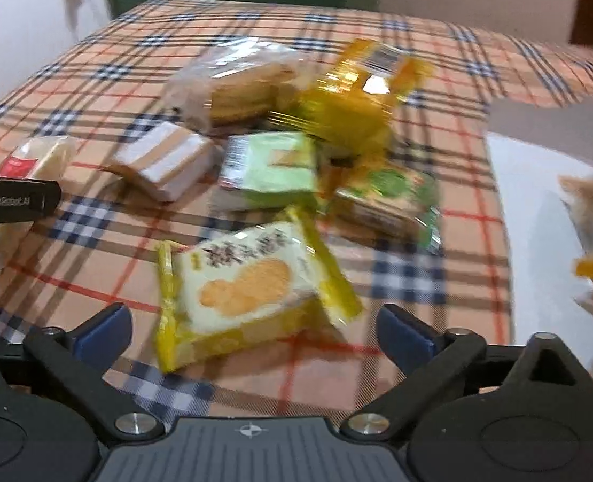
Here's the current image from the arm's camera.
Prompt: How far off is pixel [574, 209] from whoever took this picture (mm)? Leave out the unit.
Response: 217

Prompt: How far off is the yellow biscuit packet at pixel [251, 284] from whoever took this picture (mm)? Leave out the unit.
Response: 170

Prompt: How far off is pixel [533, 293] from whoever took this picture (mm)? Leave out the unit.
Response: 184

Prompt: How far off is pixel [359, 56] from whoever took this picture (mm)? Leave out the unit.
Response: 224

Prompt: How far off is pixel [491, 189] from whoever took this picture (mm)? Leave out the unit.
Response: 240

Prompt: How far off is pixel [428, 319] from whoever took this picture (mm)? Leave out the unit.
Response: 179

